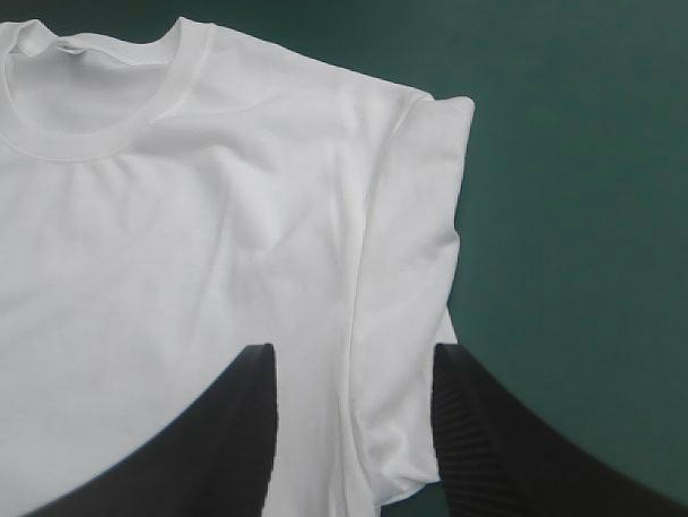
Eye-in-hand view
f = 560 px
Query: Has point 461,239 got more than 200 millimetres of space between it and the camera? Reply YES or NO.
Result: YES
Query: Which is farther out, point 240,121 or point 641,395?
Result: point 240,121
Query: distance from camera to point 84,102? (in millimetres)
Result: approx. 395 millimetres
